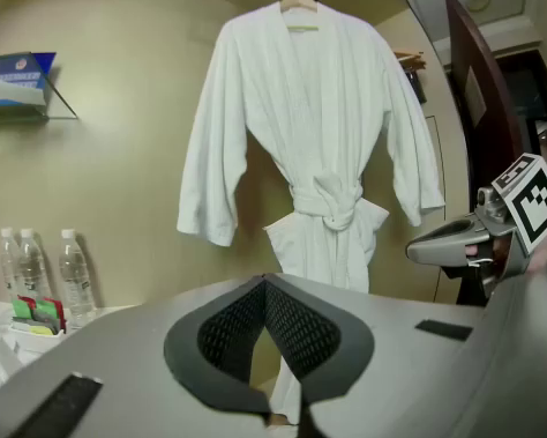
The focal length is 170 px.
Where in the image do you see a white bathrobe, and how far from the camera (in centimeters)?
(305, 136), 32.6 centimeters

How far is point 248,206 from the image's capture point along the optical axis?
1.803ft

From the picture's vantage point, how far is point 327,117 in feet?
1.064

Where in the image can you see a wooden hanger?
(299, 0)

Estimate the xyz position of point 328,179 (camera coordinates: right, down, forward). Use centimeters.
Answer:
(10.6, -7.3, 32.2)

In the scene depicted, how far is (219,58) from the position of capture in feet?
0.910

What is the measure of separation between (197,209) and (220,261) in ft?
0.858

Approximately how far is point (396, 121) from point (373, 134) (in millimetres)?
79

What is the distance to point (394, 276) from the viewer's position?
2.477ft

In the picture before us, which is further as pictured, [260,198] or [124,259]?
[260,198]

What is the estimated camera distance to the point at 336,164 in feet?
1.072

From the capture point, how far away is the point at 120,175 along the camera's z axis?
0.329 metres

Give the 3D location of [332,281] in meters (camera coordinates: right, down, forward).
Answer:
(0.116, 0.124, 0.335)

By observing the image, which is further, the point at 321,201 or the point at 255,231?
the point at 255,231

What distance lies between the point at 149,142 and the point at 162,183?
113 millimetres

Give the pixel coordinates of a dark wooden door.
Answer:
(479, 124)

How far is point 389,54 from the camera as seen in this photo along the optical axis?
0.287 meters

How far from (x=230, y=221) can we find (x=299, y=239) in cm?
13.8

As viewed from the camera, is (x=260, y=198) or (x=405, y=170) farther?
(x=260, y=198)

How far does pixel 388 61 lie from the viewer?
292mm
